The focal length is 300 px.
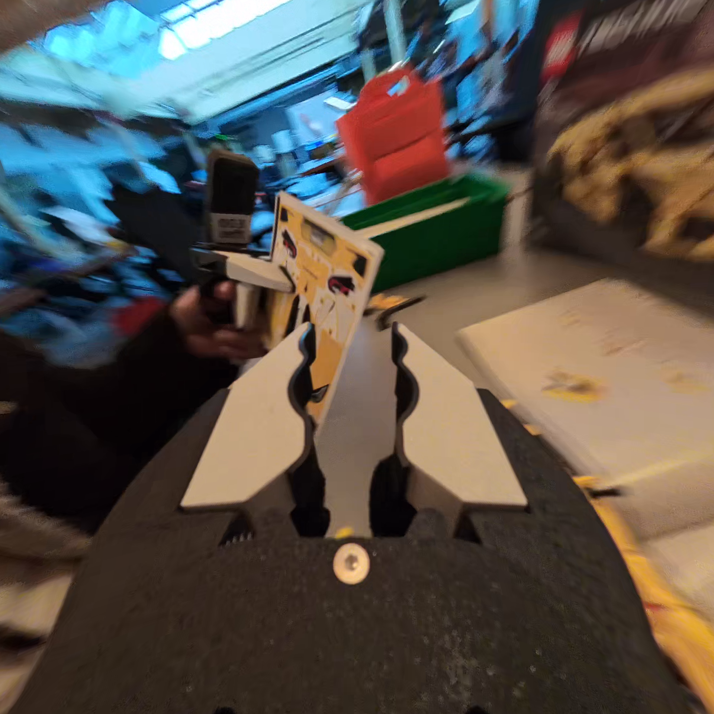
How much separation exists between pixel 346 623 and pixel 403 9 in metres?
7.22

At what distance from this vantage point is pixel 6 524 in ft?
0.70

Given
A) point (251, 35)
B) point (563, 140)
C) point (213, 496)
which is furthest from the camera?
point (251, 35)

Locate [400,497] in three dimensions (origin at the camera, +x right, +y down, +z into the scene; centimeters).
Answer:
(3.7, 11.9, 25.2)

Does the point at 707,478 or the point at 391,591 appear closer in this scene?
the point at 391,591

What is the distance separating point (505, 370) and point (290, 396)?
11.40 inches

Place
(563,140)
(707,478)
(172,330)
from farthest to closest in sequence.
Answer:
(563,140) → (172,330) → (707,478)

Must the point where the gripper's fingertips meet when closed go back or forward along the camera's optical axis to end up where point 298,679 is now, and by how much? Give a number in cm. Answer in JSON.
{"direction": "back", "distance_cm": 11.4}

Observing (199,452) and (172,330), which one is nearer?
(199,452)

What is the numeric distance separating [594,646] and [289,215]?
220mm

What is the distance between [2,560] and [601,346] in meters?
0.54

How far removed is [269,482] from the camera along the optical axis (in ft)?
0.22

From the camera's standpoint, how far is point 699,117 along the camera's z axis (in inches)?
10.37

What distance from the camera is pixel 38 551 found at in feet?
0.77

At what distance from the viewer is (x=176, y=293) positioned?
3225 millimetres

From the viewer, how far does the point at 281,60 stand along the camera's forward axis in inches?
194.16

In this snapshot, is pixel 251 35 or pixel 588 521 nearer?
pixel 588 521

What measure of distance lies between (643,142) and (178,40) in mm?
6971

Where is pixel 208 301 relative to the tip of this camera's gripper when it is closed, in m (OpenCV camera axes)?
(-0.134, -0.035, 0.119)

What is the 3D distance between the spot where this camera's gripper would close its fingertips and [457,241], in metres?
0.43

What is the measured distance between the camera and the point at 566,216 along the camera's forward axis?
1.370ft

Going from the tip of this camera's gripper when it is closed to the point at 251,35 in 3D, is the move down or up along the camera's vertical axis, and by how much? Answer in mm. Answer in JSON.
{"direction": "up", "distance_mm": 5030}

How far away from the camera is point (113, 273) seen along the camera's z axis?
3340mm

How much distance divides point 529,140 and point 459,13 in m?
5.78

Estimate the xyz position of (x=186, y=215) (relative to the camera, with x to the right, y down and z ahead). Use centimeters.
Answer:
(-71.3, -59.4, 125.3)

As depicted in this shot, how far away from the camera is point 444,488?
2.56 inches

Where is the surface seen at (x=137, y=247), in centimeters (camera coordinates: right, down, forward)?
(-221.2, -109.9, 301.7)
